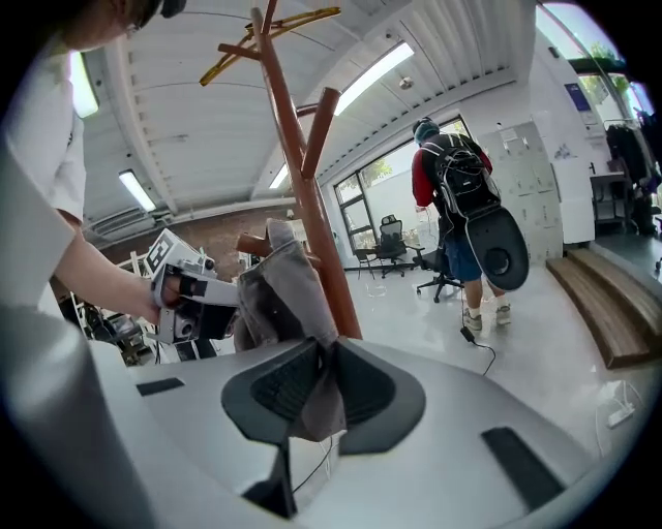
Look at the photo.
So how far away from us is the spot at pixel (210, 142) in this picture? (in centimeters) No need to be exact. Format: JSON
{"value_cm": 161}
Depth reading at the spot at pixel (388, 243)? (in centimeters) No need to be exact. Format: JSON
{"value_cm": 325}
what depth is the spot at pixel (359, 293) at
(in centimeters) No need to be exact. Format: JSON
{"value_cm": 258}
